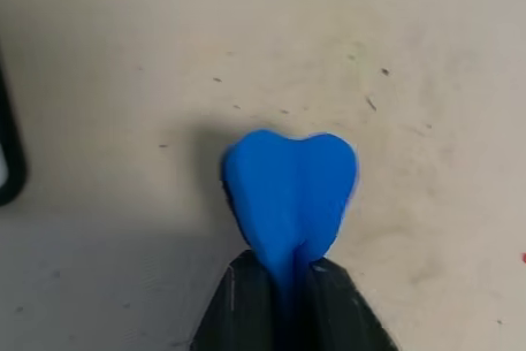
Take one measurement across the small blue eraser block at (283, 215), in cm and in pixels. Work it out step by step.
Actual span ≈ 3.3 cm
Opposite edges: (244, 236), (356, 179)
Span in the image = √((356 - 244)² + (236 - 179)²) = 126 px
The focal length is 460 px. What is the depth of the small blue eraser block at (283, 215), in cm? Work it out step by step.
Distance = focal length · actual span / span in the image = 460 · 3.3 / 126 = 12.0 cm
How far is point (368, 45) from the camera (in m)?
0.124
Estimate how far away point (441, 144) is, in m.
0.129
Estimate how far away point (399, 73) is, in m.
0.126
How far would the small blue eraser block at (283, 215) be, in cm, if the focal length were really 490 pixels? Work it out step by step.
Distance = focal length · actual span / span in the image = 490 · 3.3 / 126 = 12.8 cm
